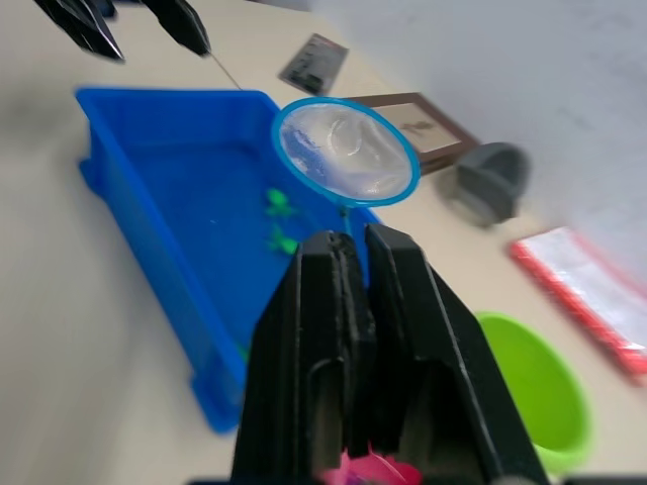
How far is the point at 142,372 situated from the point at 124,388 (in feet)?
0.04

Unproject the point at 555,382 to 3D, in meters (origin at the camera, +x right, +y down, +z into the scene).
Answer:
(0.184, 0.113, 0.306)

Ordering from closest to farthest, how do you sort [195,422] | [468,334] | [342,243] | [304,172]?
[468,334], [342,243], [304,172], [195,422]

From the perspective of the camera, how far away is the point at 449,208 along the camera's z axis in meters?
0.57

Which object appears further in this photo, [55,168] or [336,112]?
[55,168]

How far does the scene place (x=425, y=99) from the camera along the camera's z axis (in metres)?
0.75

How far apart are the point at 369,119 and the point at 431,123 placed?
20.50 inches

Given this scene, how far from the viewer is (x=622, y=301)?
0.54 metres

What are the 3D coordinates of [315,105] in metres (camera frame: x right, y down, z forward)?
(-0.003, -0.068, 0.203)

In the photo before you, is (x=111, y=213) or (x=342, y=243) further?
(x=111, y=213)

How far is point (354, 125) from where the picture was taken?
0.20 meters

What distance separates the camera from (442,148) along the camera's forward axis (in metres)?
0.63

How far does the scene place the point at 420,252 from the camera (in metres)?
0.07

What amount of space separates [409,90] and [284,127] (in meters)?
0.72

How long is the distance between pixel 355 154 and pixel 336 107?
30mm

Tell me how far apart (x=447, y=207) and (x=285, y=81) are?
1.064 feet

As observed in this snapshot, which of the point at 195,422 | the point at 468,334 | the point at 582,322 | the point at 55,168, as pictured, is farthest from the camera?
the point at 582,322

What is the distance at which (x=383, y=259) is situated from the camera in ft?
0.24

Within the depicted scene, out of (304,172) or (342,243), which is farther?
(304,172)

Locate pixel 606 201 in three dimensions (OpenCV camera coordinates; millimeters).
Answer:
(462, -60, 631)

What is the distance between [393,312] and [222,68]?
1.953ft

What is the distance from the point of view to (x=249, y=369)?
64 mm

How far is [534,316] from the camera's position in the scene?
47.9 centimetres
